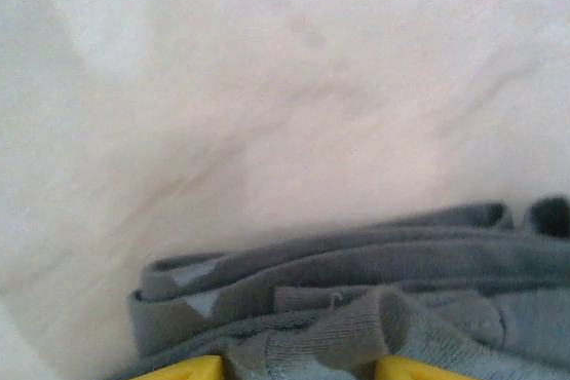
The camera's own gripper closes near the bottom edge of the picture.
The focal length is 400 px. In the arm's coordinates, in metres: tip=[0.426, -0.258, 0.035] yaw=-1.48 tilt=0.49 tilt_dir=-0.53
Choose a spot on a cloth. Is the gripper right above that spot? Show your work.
Cloth: at (522, 309)
Going straight down, the gripper lands at: (299, 376)
Gap right in the image ≈ 0.059 m
Gap up in the image ≈ 0.012 m
Image right, in the arm's axes = (cos(yaw), sin(yaw)) = (cos(-1.48), sin(-1.48)) = (0.091, -0.996)
Image up, in the arm's axes = (-sin(yaw), cos(yaw)) = (0.996, 0.091)
Move = gap right · image right + gap up · image up = 0.059 · (0.091, -0.996) + 0.012 · (0.996, 0.091) = (0.017, -0.058) m
New position = tip + move = (0.426, -0.258) + (0.017, -0.058) = (0.443, -0.316) m
Length of the move = √(0.017² + (-0.058)²) = 0.060 m
Lined up (within 0.02 m)? 0.060 ≥ 0.02, so no
